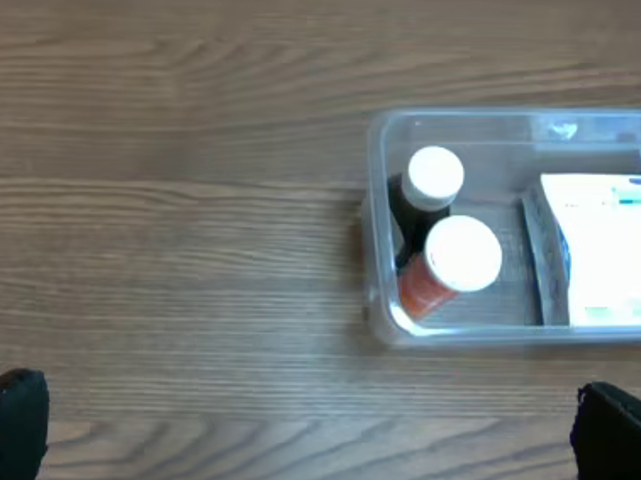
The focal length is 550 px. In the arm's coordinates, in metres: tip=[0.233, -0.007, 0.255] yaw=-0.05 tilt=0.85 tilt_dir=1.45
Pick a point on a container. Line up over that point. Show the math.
Container: at (512, 145)
Going straight down, the gripper lands at: (267, 426)
Gap right in the picture ≈ 0.147 m
Gap up in the picture ≈ 0.169 m
Picture right, in the arm's axes = (cos(yaw), sin(yaw)) = (cos(-0.05), sin(-0.05)) = (0.999, -0.050)
Picture up, in the arm's axes = (-sin(yaw), cos(yaw)) = (0.050, 0.999)
Move = gap right × picture right + gap up × picture up = 0.147 × (0.999, -0.050) + 0.169 × (0.050, 0.999) = (0.155, 0.161) m
New position = tip + move = (0.233, -0.007) + (0.155, 0.161) = (0.388, 0.154) m
Distance to move = √(0.155² + 0.161²) = 0.223 m
Already lined up (within 0.02 m)? 0.223 ≥ 0.02, so no
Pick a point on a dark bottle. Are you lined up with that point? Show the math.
Dark bottle: at (421, 189)
Going straight down, the gripper lands at: (267, 426)
Gap right in the picture ≈ 0.071 m
Gap up in the picture ≈ 0.112 m
Picture right, in the arm's axes = (cos(yaw), sin(yaw)) = (cos(-0.05), sin(-0.05)) = (0.999, -0.050)
Picture up, in the arm's axes = (-sin(yaw), cos(yaw)) = (0.050, 0.999)
Move = gap right × picture right + gap up × picture up = 0.071 × (0.999, -0.050) + 0.112 × (0.050, 0.999) = (0.077, 0.108) m
New position = tip + move = (0.233, -0.007) + (0.077, 0.108) = (0.310, 0.101) m
Distance to move = √(0.077² + 0.108²) = 0.133 m
Lined up (within 0.02 m)? 0.133 ≥ 0.02, so no
